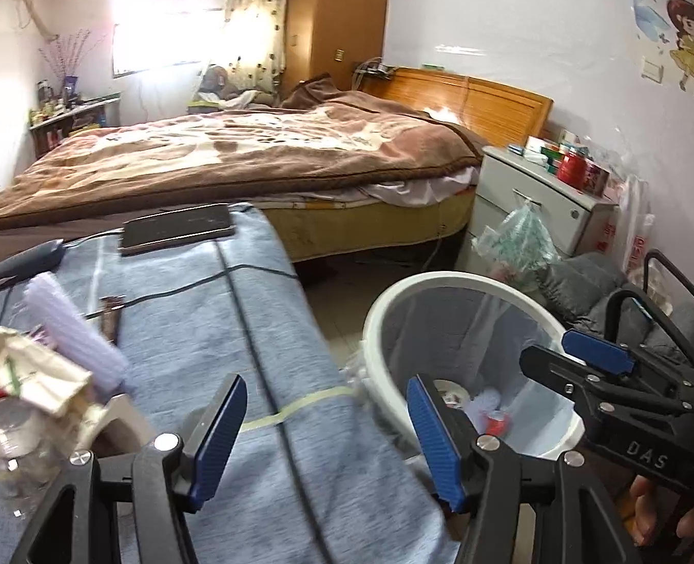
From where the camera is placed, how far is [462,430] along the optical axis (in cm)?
8.1

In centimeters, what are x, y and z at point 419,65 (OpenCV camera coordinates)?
(47.1, -135.1, 160.7)

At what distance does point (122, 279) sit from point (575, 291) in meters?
0.699

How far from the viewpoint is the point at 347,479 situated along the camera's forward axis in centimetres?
16.5

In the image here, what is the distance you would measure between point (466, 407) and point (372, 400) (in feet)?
0.626

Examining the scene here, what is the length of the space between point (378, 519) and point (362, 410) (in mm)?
81

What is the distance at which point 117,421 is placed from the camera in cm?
13.3

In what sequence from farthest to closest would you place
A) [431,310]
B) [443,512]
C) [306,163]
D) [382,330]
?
1. [306,163]
2. [431,310]
3. [382,330]
4. [443,512]

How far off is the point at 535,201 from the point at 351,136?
0.812 metres

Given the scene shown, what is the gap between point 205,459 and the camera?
67 millimetres

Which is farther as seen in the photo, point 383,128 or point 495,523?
point 383,128

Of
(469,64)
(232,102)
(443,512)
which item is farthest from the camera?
(232,102)

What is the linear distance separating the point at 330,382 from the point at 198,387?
97 millimetres

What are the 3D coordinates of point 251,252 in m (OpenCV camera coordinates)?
(-0.106, -0.034, 0.344)

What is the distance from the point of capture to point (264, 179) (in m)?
0.715

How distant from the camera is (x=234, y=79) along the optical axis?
2136mm

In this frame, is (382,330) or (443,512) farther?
(382,330)

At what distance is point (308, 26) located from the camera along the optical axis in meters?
1.626

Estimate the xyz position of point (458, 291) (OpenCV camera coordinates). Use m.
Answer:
(0.133, 0.011, 0.360)

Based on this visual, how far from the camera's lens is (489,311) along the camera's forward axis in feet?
1.187

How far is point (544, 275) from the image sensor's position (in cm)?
51.6

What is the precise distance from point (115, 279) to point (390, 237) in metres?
0.761

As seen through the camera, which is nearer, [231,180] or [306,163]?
[231,180]
